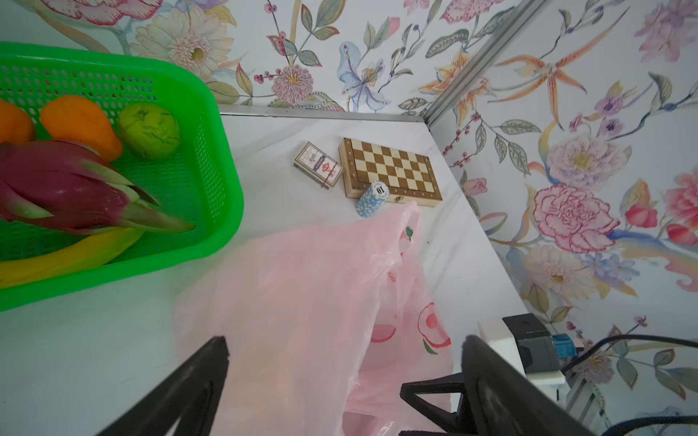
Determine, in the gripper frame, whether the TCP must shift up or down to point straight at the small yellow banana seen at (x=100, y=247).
Shift down.

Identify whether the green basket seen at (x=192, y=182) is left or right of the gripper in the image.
Left!

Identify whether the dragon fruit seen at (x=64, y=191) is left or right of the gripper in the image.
Left!

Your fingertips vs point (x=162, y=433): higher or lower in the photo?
The fingertips are higher in the photo.

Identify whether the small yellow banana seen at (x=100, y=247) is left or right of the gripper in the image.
Left!

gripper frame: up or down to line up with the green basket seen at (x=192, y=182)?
Move down.

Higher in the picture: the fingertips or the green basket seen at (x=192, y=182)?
In the picture, the green basket seen at (x=192, y=182) appears higher than the fingertips.

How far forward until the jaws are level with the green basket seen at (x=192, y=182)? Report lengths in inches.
About 11.5 in along the axis.

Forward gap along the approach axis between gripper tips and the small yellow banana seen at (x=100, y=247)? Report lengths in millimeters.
Around 165 mm forward.

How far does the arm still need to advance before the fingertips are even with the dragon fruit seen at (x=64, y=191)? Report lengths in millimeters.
Looks like 161 mm.

